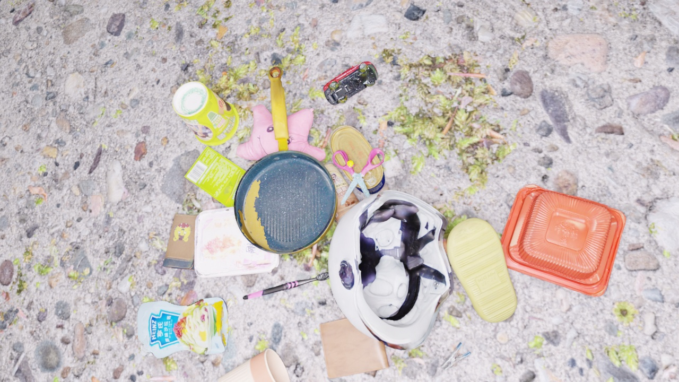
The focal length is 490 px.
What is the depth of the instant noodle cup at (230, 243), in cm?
97.1
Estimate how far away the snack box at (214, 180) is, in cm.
103.7
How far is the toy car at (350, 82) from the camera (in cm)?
102.3
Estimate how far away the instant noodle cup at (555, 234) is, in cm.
83.7
